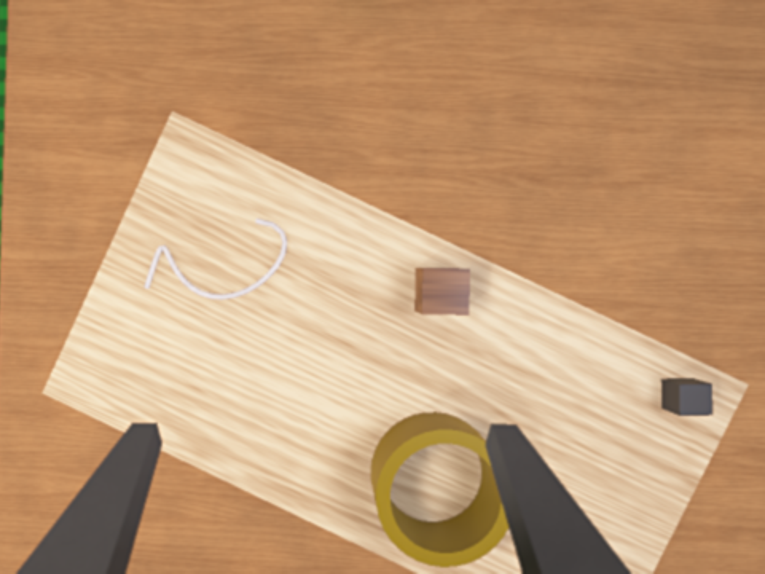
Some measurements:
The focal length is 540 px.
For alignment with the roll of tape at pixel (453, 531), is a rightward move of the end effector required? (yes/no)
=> Yes.
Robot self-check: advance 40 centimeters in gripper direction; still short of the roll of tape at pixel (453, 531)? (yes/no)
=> No.
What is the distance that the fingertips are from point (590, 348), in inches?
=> 14.7 inches.
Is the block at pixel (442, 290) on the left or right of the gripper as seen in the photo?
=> Right.
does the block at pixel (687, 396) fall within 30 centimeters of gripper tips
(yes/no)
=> No.
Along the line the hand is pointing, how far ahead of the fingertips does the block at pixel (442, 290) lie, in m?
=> 0.240 meters.
